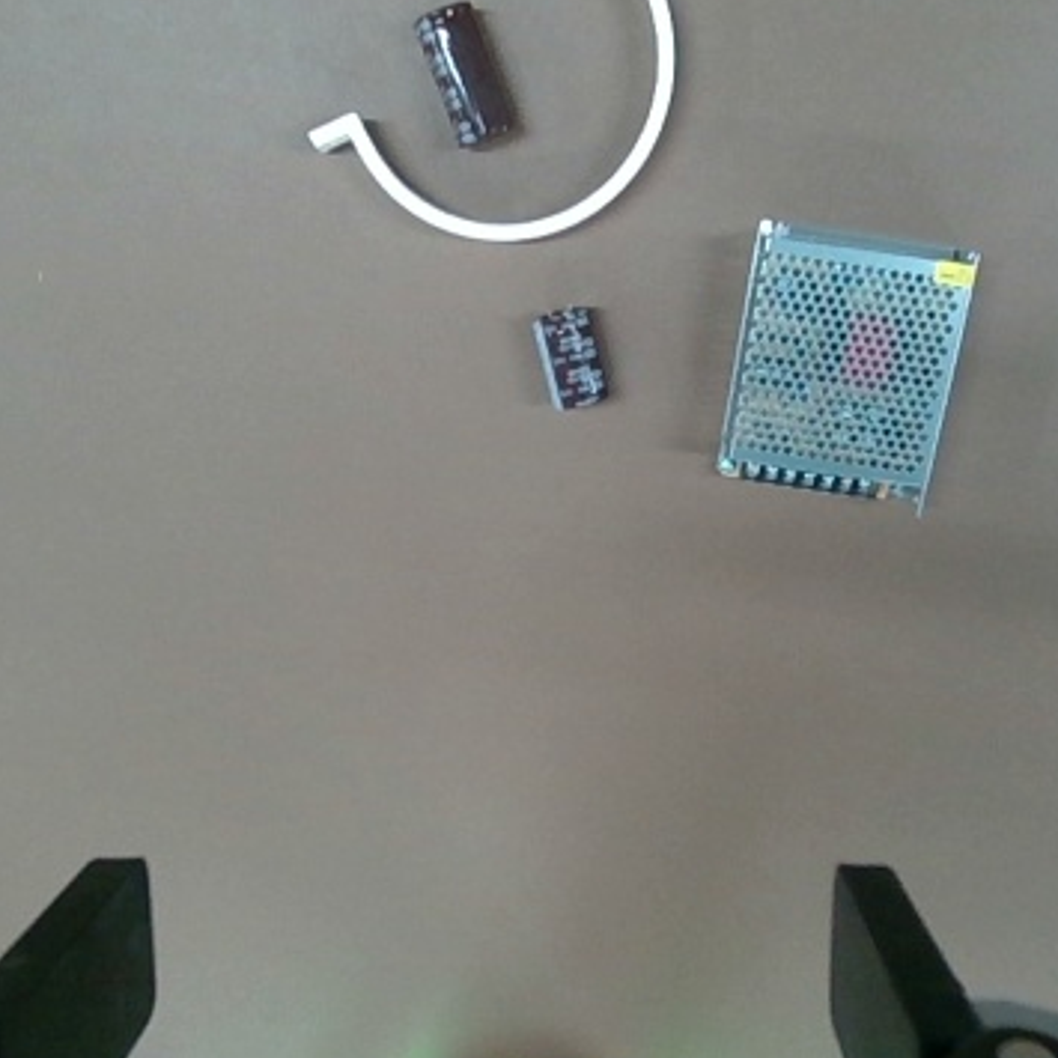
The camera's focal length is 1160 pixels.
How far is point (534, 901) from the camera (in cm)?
68.4
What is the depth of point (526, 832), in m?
0.672
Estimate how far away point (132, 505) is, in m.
0.633
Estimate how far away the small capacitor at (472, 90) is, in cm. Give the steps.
True size ≈ 6.4 cm
Edge pixels: (441, 7), (491, 141)
Size in pixels = √((491 − 441)² + (141 − 7)²) = 143 px
Distance from the camera = focal length × true size / size in pixels = 1160 × 6.4 / 143 = 51.9 cm
